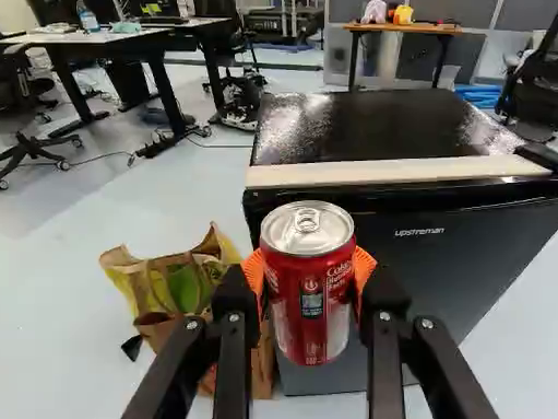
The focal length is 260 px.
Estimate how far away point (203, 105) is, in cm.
286.9
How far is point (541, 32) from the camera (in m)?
2.00
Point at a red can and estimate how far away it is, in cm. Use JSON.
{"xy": [308, 240], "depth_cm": 15.5}
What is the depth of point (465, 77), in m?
2.87
